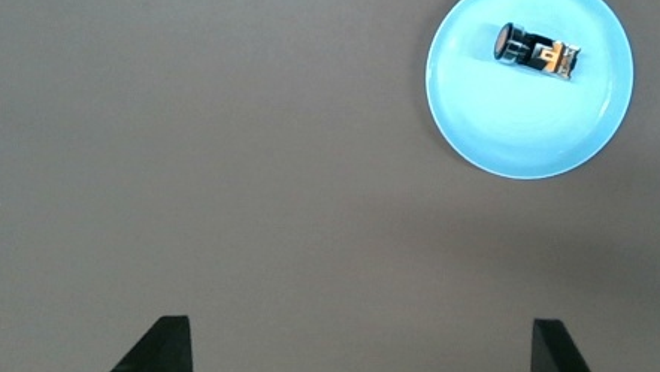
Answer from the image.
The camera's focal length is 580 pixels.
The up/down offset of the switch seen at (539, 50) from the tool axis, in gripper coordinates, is 103 millimetres up.
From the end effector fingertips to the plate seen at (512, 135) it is 402 millimetres.
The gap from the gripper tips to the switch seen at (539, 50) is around 385 millimetres.
